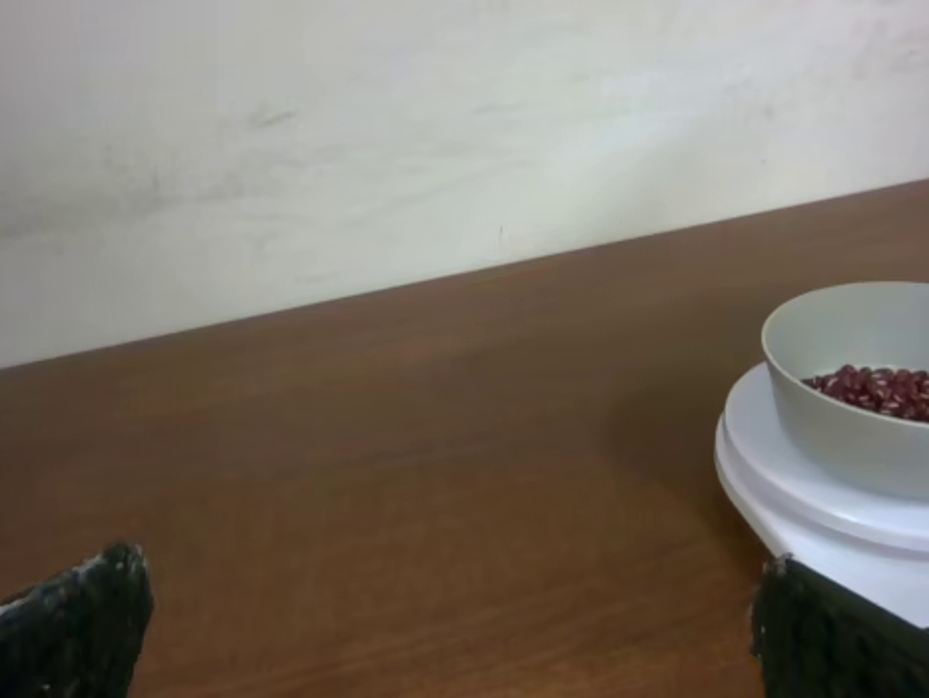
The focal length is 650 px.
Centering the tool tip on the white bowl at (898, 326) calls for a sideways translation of 21.7 centimetres to the right.
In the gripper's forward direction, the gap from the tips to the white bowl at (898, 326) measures 22.5 centimetres.
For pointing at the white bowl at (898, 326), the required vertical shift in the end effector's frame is down.
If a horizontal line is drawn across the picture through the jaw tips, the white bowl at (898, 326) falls above it.
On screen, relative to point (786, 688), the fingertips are higher.
